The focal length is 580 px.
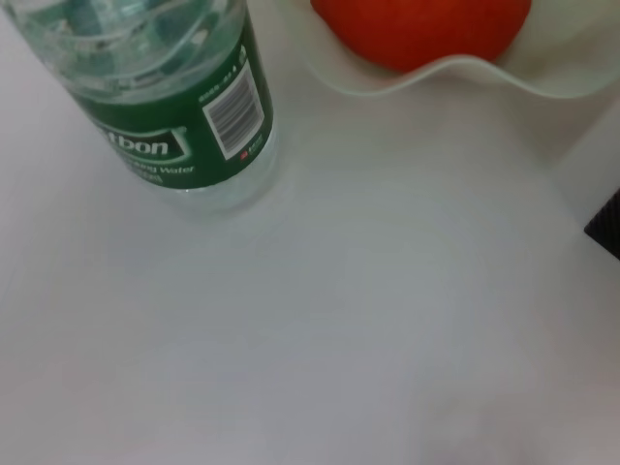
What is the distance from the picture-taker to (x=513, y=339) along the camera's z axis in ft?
0.67

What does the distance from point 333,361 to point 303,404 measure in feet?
0.06

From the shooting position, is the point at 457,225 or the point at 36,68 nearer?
the point at 457,225

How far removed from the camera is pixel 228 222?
229 millimetres

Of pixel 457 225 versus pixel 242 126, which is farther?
pixel 457 225

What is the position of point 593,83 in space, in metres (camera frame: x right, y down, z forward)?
(0.100, -0.055, 0.215)

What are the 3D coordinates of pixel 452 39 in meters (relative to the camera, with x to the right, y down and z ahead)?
(0.049, -0.070, 0.214)

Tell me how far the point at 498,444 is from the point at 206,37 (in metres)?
0.15

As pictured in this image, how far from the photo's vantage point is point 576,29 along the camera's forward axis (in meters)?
0.24

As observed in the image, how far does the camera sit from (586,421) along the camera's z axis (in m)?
0.19

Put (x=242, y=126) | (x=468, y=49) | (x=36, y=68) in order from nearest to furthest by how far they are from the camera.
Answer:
(x=242, y=126) → (x=468, y=49) → (x=36, y=68)

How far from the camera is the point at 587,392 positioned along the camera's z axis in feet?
0.65

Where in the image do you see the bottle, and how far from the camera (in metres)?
[185, 108], 0.162 metres

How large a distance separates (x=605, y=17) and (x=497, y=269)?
0.11 metres

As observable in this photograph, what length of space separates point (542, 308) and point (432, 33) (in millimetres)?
105

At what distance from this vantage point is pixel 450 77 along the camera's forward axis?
0.24 m

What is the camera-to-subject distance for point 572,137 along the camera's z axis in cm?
23.2

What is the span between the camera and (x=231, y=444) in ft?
0.65
